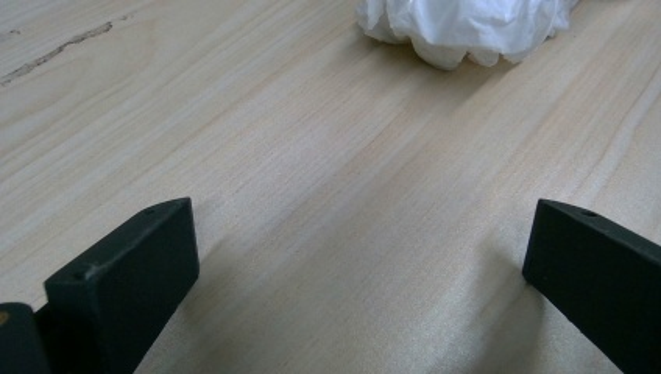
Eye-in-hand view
The camera sees the point at (184, 265) at a depth of 0.078 meters.
The camera sees the tissue @ (468, 27) at a depth of 0.097 meters.
The camera sees the point at (142, 33) at a depth of 0.142 meters.
The camera sees the point at (540, 159) at a depth of 0.115 meters.
The camera sees the point at (398, 248) at a depth of 0.101 meters.
The camera sees the point at (485, 204) at a depth of 0.107 meters.
From where the picture was taken, the point at (451, 59) is about 0.117 meters away.
